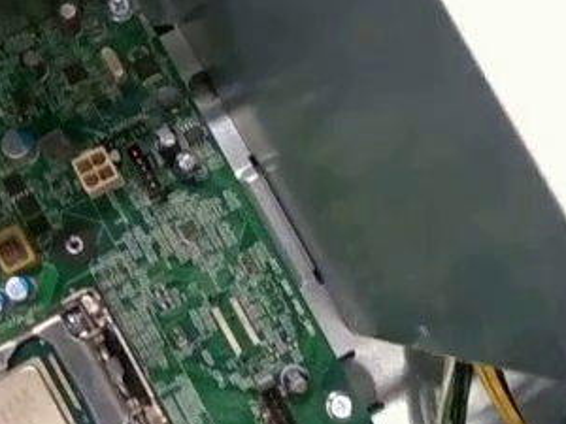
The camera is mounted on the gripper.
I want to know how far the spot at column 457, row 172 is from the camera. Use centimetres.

9.9 cm, roughly.

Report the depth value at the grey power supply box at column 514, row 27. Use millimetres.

The camera is 82 mm from the grey power supply box at column 514, row 27.

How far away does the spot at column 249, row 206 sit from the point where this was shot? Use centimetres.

Around 21.9 cm.

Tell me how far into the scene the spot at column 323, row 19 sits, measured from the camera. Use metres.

It's 0.115 m away.

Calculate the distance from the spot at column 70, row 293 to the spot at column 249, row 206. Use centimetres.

They're about 5.6 cm apart.

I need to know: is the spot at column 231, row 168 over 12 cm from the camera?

yes

